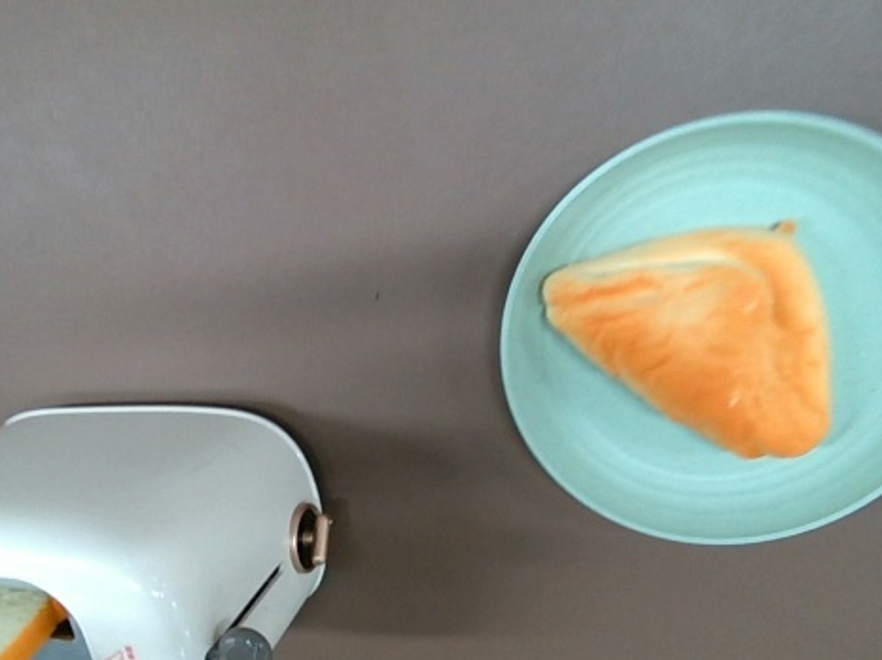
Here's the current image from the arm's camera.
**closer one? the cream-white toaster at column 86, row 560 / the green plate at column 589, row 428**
the cream-white toaster

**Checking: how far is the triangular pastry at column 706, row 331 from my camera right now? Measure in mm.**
308 mm

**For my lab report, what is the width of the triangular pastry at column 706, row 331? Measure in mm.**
103 mm

